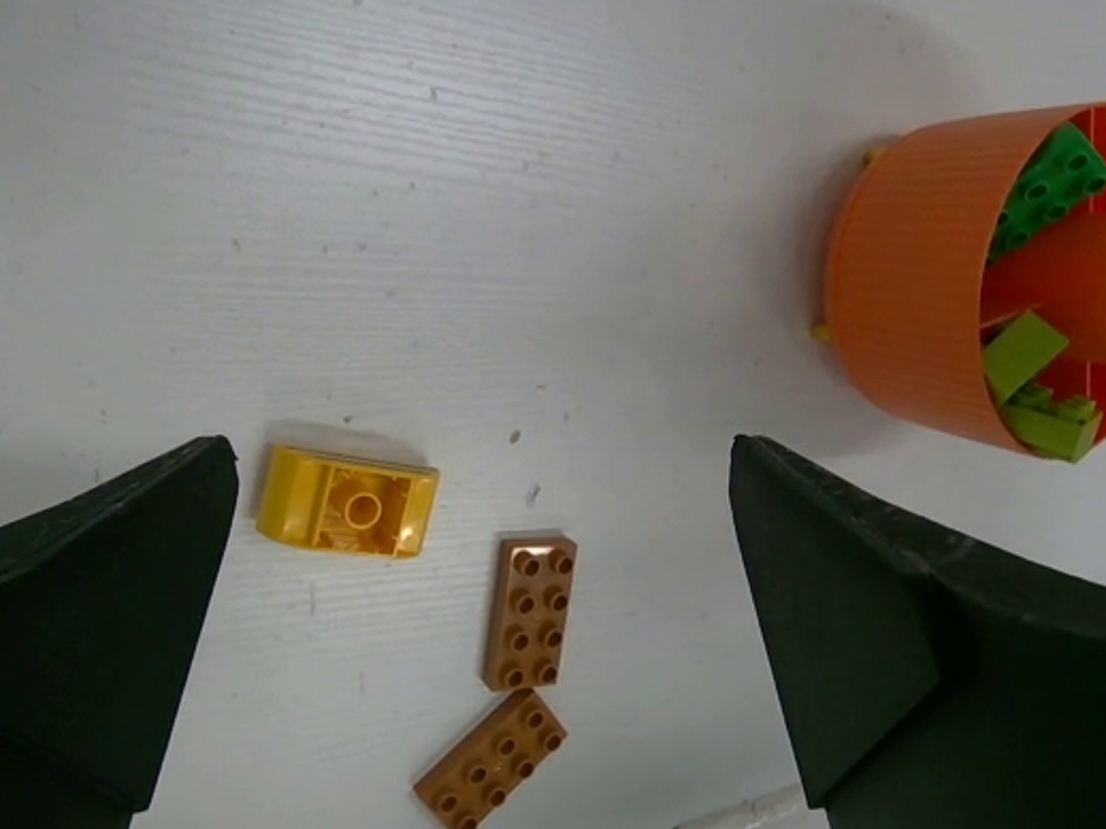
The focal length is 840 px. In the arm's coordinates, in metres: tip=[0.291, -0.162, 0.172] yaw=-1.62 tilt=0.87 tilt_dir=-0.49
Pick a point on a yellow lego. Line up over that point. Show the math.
Yellow lego: pixel (324, 501)
Going straight down, the gripper lands at: (284, 359)
Gap right in the image ≈ 0.007 m
Gap up in the image ≈ -0.047 m
Image right, in the arm's axes = (cos(yaw), sin(yaw)) = (cos(-1.62), sin(-1.62)) = (-0.049, -0.999)
Image up, in the arm's axes = (-sin(yaw), cos(yaw)) = (0.999, -0.049)
Move = gap right × image right + gap up × image up = 0.007 × (-0.049, -0.999) + (-0.047) × (0.999, -0.049) = (-0.047, -0.005) m
New position = tip + move = (0.291, -0.162) + (-0.047, -0.005) = (0.244, -0.167) m
Length of the move = √((-0.047)² + (-0.005)²) = 0.047 m
Lined up before the move (within 0.02 m)? 0.047 ≥ 0.02, so no
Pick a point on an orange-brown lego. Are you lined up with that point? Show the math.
Orange-brown lego: pixel (495, 757)
Going straight down, the gripper lands at: (284, 359)
Gap right in the image ≈ 0.081 m
Gap up in the image ≈ -0.174 m
Image right, in the arm's axes = (cos(yaw), sin(yaw)) = (cos(-1.62), sin(-1.62)) = (-0.049, -0.999)
Image up, in the arm's axes = (-sin(yaw), cos(yaw)) = (0.999, -0.049)
Move = gap right × image right + gap up × image up = 0.081 × (-0.049, -0.999) + (-0.174) × (0.999, -0.049) = (-0.178, -0.072) m
New position = tip + move = (0.291, -0.162) + (-0.178, -0.072) = (0.113, -0.234) m
Length of the move = √((-0.178)² + (-0.072)²) = 0.192 m
Lined up (within 0.02 m)? 0.192 ≥ 0.02, so no
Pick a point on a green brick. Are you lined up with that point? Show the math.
Green brick: pixel (1026, 346)
Going straight down, the gripper lands at: (284, 359)
Gap right in the image ≈ 0.261 m
Gap up in the image ≈ 0.000 m
Image right, in the arm's axes = (cos(yaw), sin(yaw)) = (cos(-1.62), sin(-1.62)) = (-0.049, -0.999)
Image up, in the arm's axes = (-sin(yaw), cos(yaw)) = (0.999, -0.049)
Move = gap right × image right + gap up × image up = 0.261 × (-0.049, -0.999) + 0.000 × (0.999, -0.049) = (-0.013, -0.261) m
New position = tip + move = (0.291, -0.162) + (-0.013, -0.261) = (0.278, -0.423) m
Length of the move = √((-0.013)² + (-0.261)²) = 0.261 m
Lined up (within 0.02 m)? 0.261 ≥ 0.02, so no
